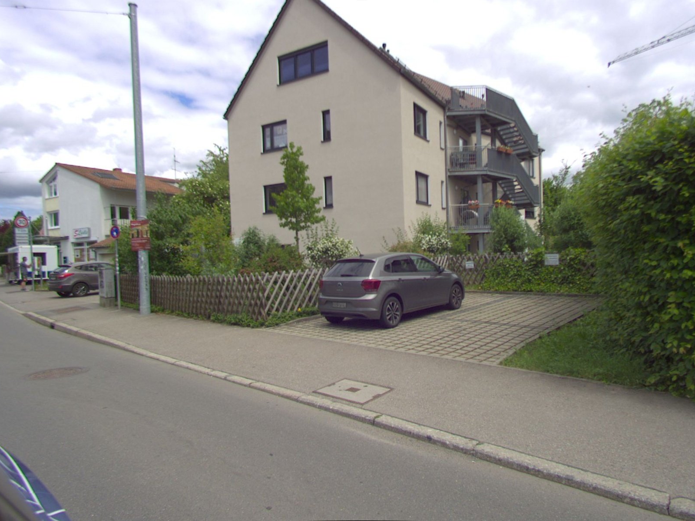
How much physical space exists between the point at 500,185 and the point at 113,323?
19.6 m

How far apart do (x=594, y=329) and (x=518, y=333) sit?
1.16 metres

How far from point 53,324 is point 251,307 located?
6.82 m

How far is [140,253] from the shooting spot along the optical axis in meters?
14.1

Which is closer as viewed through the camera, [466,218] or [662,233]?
[662,233]

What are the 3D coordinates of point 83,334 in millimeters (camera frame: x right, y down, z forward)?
(-6189, 1704, 10449)

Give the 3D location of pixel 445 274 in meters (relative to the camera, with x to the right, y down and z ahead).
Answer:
(2.25, 0.31, 9.76)

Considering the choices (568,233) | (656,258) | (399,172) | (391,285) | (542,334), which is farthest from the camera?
(399,172)

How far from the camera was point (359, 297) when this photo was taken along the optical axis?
8139mm

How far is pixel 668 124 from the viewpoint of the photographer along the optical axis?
4.01 metres

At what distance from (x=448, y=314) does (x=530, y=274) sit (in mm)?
4067

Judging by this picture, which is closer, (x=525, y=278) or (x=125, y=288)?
(x=525, y=278)

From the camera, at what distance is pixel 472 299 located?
11877 mm

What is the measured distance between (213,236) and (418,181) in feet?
30.9

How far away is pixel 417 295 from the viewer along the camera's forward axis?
29.9ft

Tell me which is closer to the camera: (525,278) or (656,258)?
(656,258)

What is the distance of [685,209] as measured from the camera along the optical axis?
3.89 m

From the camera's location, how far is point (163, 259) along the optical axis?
45.7 ft

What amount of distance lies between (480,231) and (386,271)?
45.1 ft

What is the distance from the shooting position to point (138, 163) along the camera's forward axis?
12.5 m

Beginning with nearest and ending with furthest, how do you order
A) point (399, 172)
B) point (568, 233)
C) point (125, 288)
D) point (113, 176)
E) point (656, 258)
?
point (656, 258) → point (568, 233) → point (125, 288) → point (399, 172) → point (113, 176)

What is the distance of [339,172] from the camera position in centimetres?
1822

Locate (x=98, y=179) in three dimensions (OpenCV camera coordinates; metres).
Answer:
(-21.39, -6.80, 38.16)
